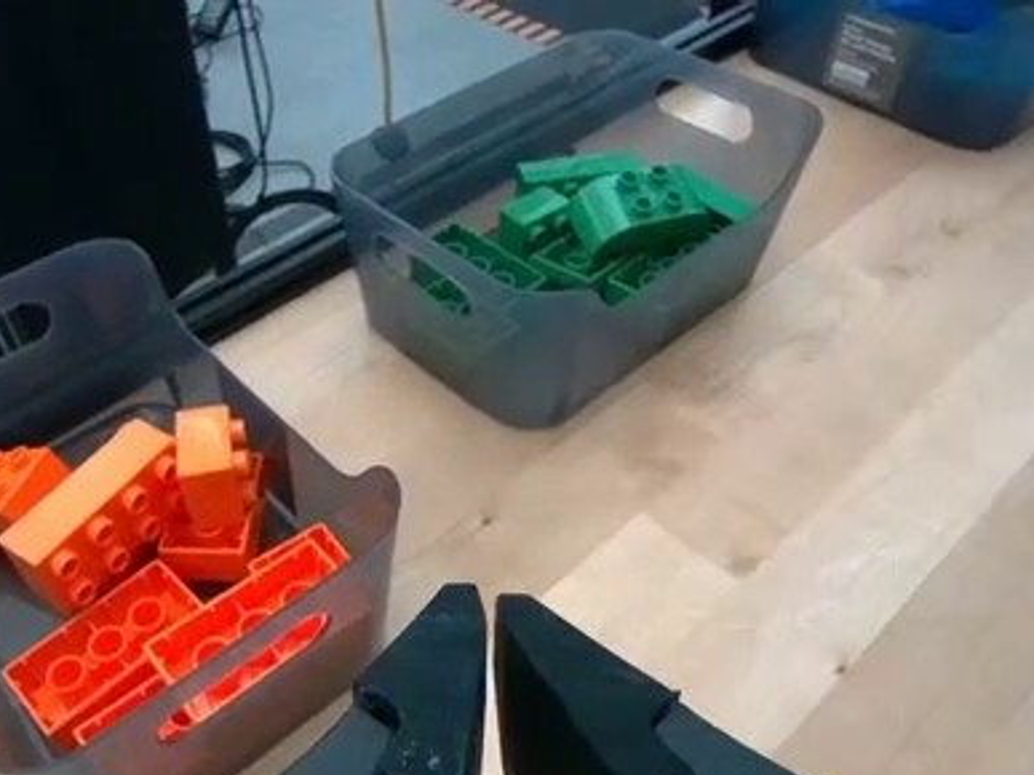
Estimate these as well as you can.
### Find the distance between the small orange block near [217, 490] and the orange-block bin near [81, 677]. Tell me briefly.
3 in or so.

### What's the small orange block near [217, 490]'s width? Tell me briefly.
Best guess: 1 in.

